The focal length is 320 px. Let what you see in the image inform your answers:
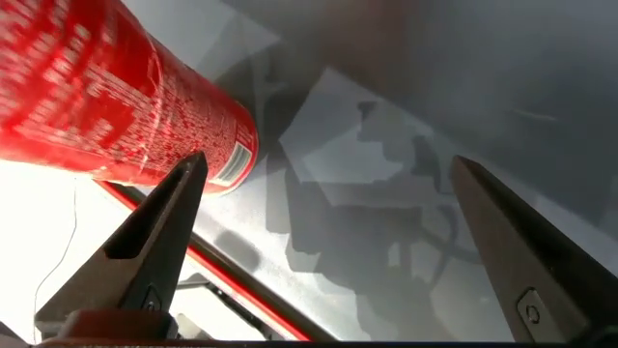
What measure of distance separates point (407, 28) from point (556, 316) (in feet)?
0.73

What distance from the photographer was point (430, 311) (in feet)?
0.68

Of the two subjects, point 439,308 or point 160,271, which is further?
point 439,308

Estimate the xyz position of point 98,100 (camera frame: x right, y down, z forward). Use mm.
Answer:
(-62, -21, 93)

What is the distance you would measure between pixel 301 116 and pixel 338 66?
0.05 meters

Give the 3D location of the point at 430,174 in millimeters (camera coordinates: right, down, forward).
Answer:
(89, 2, 221)

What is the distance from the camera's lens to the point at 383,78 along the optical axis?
0.23 meters

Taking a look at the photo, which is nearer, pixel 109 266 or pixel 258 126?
pixel 109 266

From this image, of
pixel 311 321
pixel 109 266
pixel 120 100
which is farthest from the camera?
pixel 311 321

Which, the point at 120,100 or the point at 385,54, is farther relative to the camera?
the point at 385,54

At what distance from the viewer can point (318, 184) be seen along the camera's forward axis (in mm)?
222

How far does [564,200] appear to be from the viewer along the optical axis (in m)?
0.22

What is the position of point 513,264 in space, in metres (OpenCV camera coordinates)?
(0.057, 0.026, 0.085)

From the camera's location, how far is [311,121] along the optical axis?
0.23 metres

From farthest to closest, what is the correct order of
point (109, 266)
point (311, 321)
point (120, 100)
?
1. point (311, 321)
2. point (120, 100)
3. point (109, 266)

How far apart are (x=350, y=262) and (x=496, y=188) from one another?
132 mm

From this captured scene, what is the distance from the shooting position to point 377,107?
0.752 feet

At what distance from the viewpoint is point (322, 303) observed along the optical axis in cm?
20.9

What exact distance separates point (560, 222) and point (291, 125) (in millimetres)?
202

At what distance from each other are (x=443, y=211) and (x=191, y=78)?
0.592 feet

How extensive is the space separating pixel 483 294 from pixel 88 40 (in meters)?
0.25

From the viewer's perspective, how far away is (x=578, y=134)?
222 mm

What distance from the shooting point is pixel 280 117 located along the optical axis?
9.08 inches
